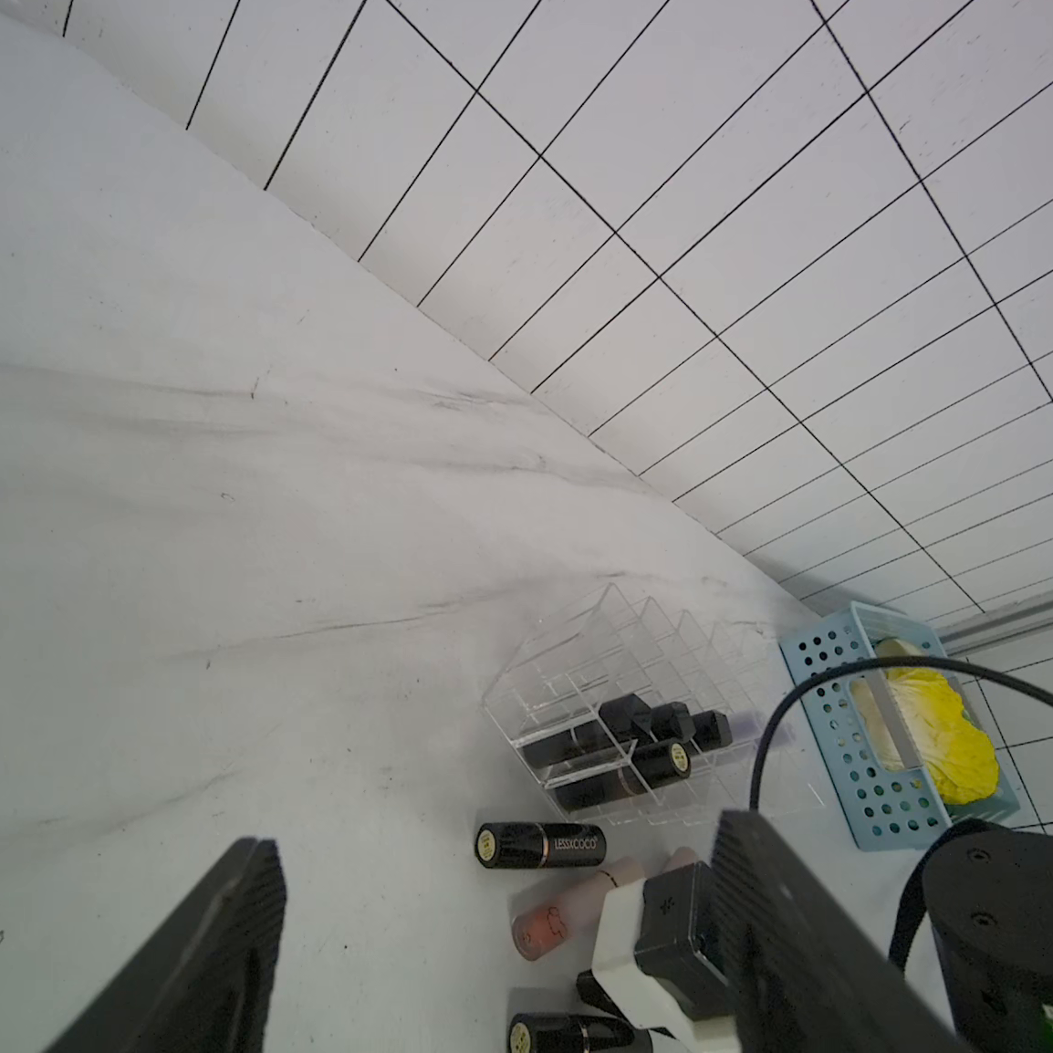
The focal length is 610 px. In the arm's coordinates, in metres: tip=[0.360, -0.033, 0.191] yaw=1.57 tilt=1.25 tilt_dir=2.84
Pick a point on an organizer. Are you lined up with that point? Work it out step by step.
Organizer: at (661, 648)
Spot straight below the gripper: (115, 946)
Gap right in the image ≈ 0.346 m
Gap up in the image ≈ 0.202 m
Image right, in the arm's axes = (cos(yaw), sin(yaw)) = (cos(1.57), sin(1.57)) = (0.001, 1.000)
Image up, in the arm's axes = (-sin(yaw), cos(yaw)) = (-1.000, 0.001)
Move = gap right × image right + gap up × image up = 0.346 × (0.001, 1.000) + 0.202 × (-1.000, 0.001) = (-0.202, 0.346) m
Goal = tip + move = (0.360, -0.033) + (-0.202, 0.346) = (0.158, 0.313) m
Distance to move = √((-0.202)² + 0.346²) = 0.401 m
Lined up (within 0.02 m)? 0.401 ≥ 0.02, so no
